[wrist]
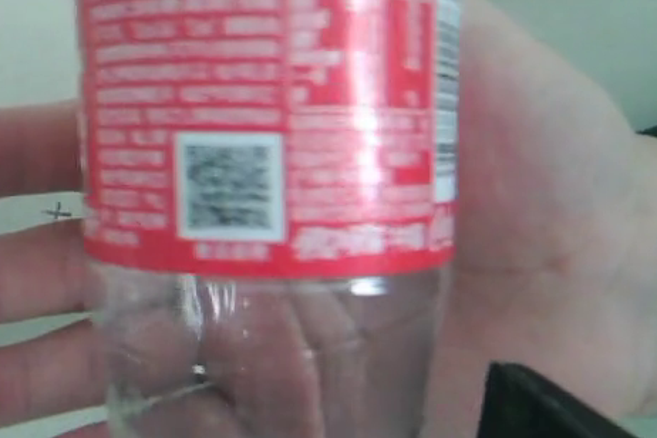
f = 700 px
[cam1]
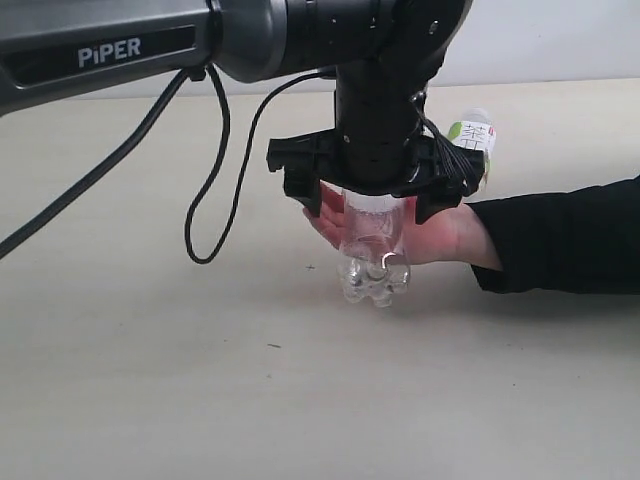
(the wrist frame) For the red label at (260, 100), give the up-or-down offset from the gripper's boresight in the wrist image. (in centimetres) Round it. 6 cm up.
